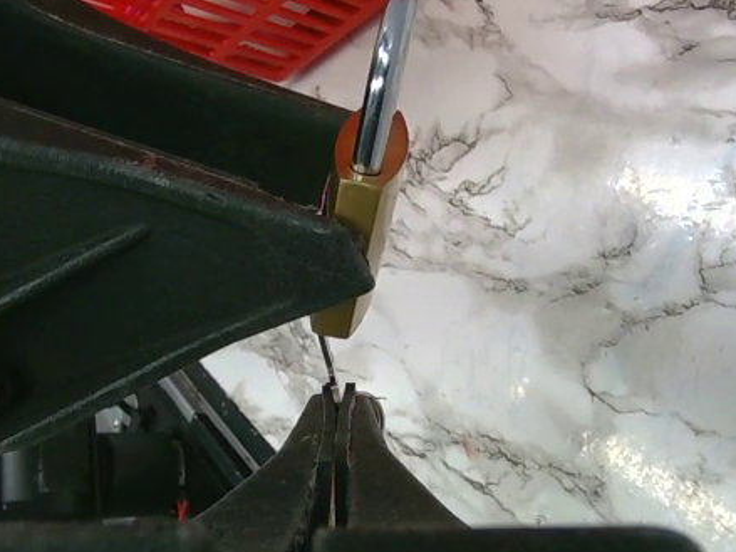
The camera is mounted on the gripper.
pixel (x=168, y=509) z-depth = 473 millimetres
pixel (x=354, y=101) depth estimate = 412 millimetres
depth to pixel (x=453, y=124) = 351 millimetres
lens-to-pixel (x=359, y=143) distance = 102 millimetres
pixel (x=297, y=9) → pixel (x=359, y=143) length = 315 millimetres
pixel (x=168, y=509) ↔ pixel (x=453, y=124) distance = 338 millimetres
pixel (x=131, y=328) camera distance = 113 millimetres
